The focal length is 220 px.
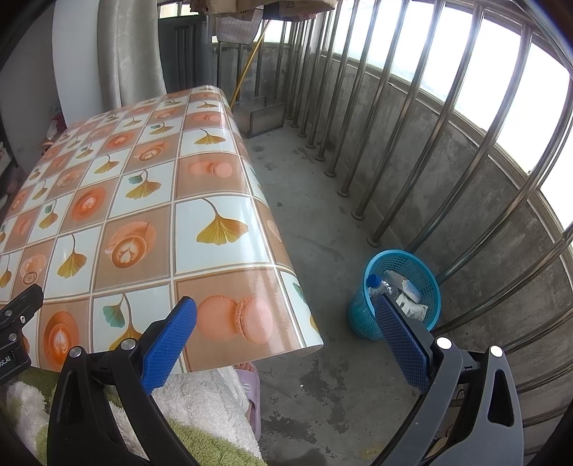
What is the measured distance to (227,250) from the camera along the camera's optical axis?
8.01 inches

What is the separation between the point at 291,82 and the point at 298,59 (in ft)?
0.688

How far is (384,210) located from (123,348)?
3.427ft

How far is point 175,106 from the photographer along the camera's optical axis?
0.455m

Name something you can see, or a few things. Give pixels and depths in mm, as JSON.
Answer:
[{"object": "metal bars", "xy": [405, 118], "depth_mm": 582}, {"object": "blue cap", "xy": [374, 280], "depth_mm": 505}, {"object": "blue basket", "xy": [362, 315], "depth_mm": 554}]

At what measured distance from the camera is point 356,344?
61.8 cm

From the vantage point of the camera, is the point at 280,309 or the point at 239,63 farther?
the point at 239,63

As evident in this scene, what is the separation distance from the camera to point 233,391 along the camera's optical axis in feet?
0.962

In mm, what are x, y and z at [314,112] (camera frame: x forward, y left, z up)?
(1189, -186, 760)

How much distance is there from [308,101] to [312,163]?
460 mm

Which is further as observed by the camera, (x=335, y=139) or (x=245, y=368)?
(x=335, y=139)

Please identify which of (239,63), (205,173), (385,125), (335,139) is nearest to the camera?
(205,173)

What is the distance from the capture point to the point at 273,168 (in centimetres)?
110.8

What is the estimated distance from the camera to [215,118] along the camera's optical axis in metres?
0.399

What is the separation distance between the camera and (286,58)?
1331mm

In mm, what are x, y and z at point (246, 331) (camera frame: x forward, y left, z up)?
(160, 29, -74)

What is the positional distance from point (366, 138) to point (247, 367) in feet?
3.022

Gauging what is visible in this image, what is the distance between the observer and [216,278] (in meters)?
0.183
